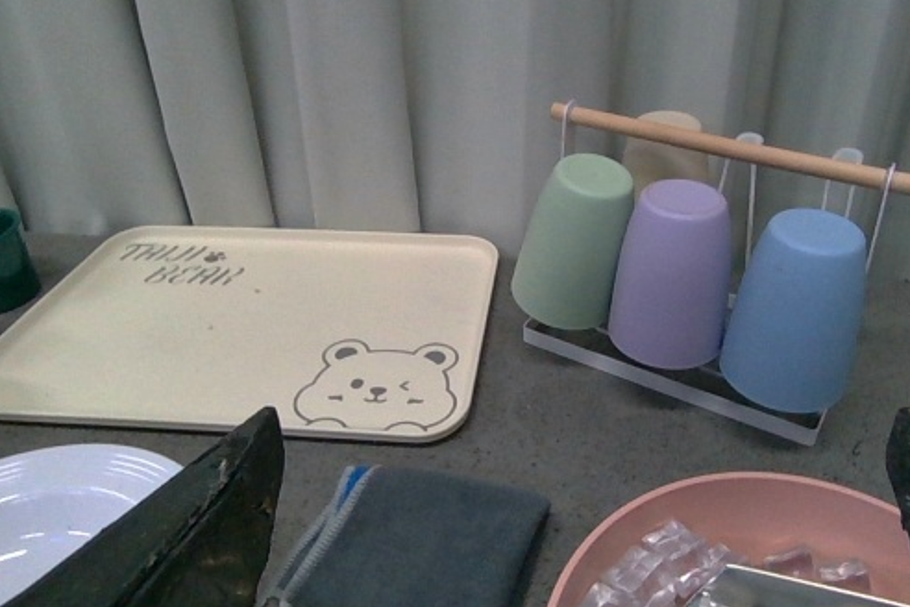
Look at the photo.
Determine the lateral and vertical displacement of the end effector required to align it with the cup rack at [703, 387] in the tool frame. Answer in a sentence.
The alignment correction needed for the cup rack at [703, 387] in the gripper's own frame is 127 mm to the right and 266 mm down.

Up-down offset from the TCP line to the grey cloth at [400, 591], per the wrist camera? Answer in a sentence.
According to the wrist camera, the grey cloth at [400, 591] sits relative to the claw's center line at 267 mm down.

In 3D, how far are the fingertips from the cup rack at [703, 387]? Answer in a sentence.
Right now, the cup rack at [703, 387] is 441 mm from the gripper tips.

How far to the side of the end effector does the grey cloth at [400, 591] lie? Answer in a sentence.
Measured left/right from the fingertips, the grey cloth at [400, 591] sits 65 mm to the left.

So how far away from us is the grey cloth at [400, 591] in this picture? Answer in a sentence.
The grey cloth at [400, 591] lies at roughly 379 mm from the camera.

